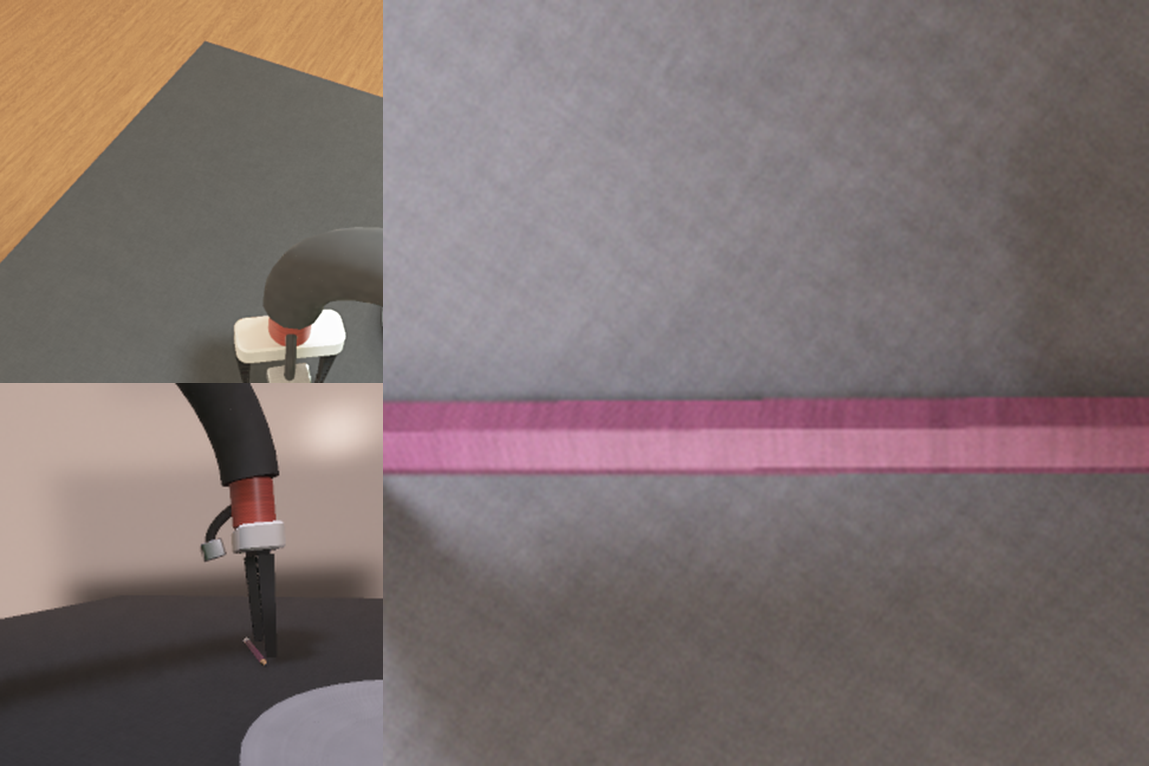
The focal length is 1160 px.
The camera is separated from the point at (620, 103) by 12.3 cm.
The direct distance between the point at (994, 751) and the point at (978, 357) works out to 4.8 cm.
The image puts the pencil at (776, 437) at a depth of 12.2 cm.
The depth at the point at (994, 751) is 13.8 cm.
The range from the camera to the point at (664, 755) is 14.4 cm.
The point at (661, 266) appears at a camera distance of 12.7 cm.
Relative to the camera, the point at (499, 183) sits at a depth of 12.7 cm.
